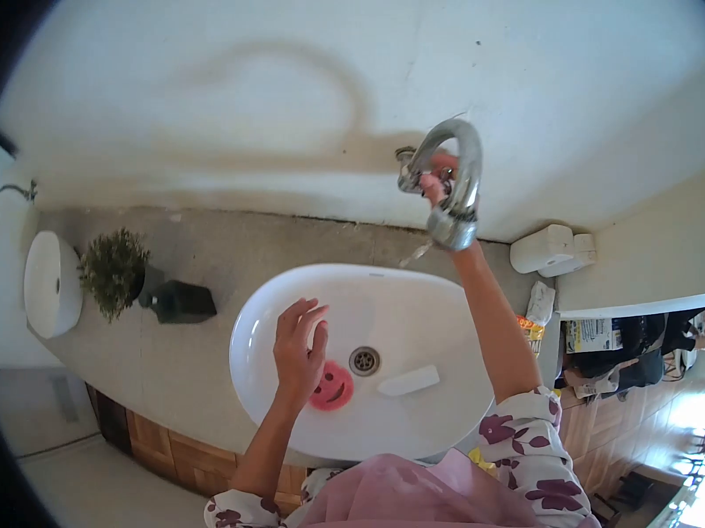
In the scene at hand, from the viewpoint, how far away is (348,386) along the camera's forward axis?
0.474 metres

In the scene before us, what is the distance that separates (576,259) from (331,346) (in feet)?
1.791

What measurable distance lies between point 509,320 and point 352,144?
30.8 centimetres

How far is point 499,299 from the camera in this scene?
0.309 m

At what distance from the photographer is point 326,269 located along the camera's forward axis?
1.555ft

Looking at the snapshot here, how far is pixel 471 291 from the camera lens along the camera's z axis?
1.113 feet

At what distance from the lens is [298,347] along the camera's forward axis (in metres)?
0.344

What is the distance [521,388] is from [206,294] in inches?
25.03

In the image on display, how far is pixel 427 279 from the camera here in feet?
1.535

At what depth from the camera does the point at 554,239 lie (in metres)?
0.435

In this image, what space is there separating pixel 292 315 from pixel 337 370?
178 mm

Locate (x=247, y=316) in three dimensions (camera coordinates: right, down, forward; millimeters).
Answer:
(-180, 87, 431)

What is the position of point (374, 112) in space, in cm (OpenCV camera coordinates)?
(2.1, -16.9, 26.9)

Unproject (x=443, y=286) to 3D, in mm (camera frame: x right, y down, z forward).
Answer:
(161, 41, 464)

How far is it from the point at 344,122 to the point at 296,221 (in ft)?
1.140

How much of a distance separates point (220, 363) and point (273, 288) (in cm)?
24.6

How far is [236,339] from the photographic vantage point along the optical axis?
420mm

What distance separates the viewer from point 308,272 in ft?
1.534
